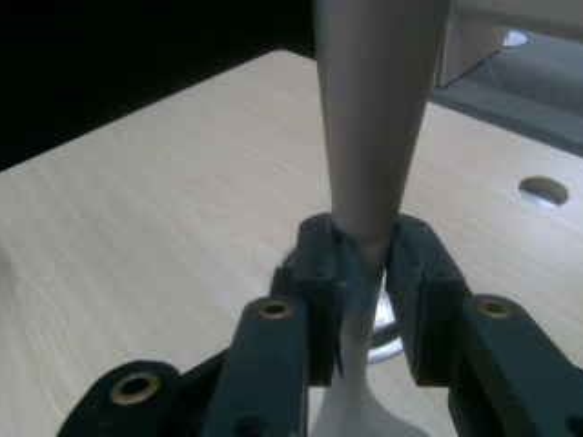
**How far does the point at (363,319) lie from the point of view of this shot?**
10.6 centimetres

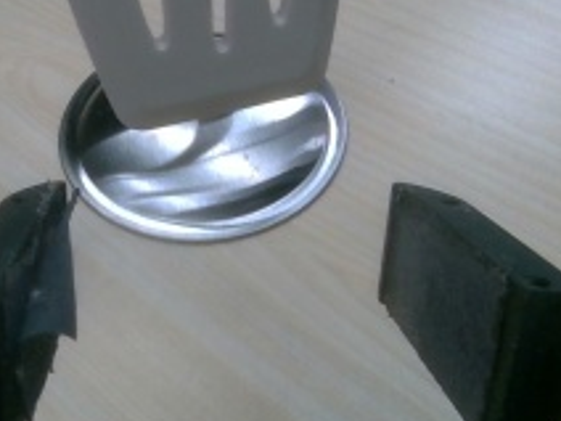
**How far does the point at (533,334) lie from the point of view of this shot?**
7.6 centimetres

